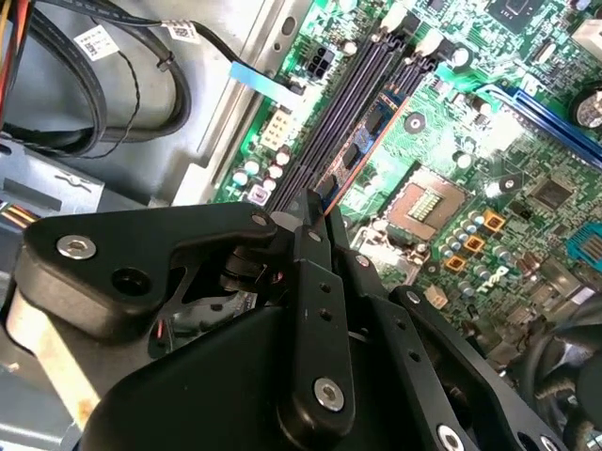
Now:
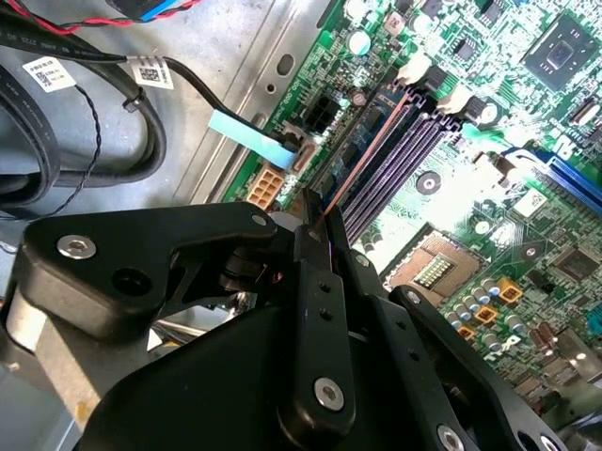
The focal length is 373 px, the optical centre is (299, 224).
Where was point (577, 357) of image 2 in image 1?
[560, 282]
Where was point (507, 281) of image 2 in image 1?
[491, 212]
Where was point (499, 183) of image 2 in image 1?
[476, 120]
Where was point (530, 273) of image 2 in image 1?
[511, 205]
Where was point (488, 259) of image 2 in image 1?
[473, 192]
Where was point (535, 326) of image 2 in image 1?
[521, 256]
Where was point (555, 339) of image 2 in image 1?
[538, 265]
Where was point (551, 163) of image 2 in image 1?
[517, 97]
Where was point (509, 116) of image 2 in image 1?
[479, 59]
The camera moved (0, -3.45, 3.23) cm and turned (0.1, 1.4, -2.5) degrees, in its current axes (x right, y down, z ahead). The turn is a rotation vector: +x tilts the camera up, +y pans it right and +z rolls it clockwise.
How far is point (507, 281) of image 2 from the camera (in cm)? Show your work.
In image 1: (491, 212)
Lens distortion: small
With the camera's turn undone = (491, 212) rotated by (-0.1, -1.4, 2.5) degrees = (480, 221)
Parallax in y = 221 - 281 = -60 px
Pixels from centre = 221 - 224 = -3 px
Depth = (focal length * move down - pixels from centre * move ahead) / parallax = (373 * (-3.45) - (-3) * 3.23) / (-60) = (-1286.85 - (-9.69)) / (-60) = -1277.16 / (-60) = 21.3 cm
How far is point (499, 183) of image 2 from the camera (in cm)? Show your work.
In image 1: (476, 120)
Lens distortion: small
With the camera's turn undone = (476, 120) rotated by (-0.1, -1.4, 2.5) degrees = (469, 129)
Parallax in y = 129 - 183 = -54 px
Pixels from centre = 129 - 224 = -95 px
Depth = (focal length * move down - pixels from centre * move ahead) / parallax = (373 * (-3.45) - (-95) * 3.23) / (-54) = (-1286.85 - (-306.85)) / (-54) = -980 / (-54) = 18.1 cm
